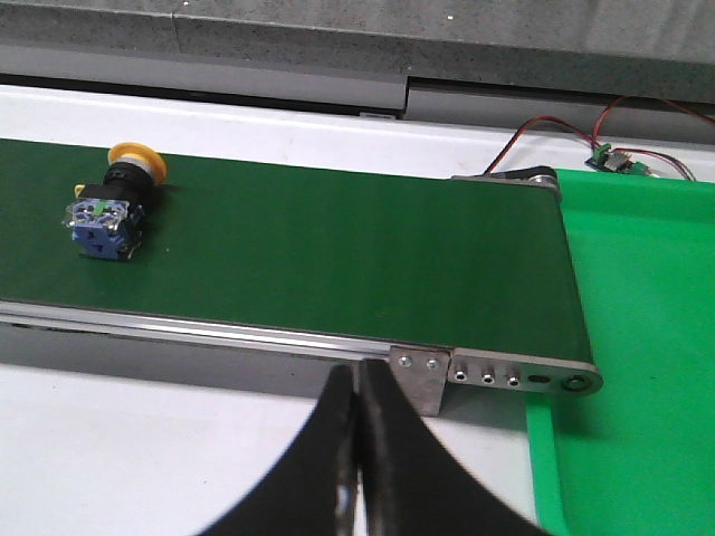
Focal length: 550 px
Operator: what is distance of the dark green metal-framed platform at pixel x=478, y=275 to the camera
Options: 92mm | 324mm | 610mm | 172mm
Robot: 324mm
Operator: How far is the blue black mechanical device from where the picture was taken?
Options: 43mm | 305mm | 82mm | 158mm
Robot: 305mm
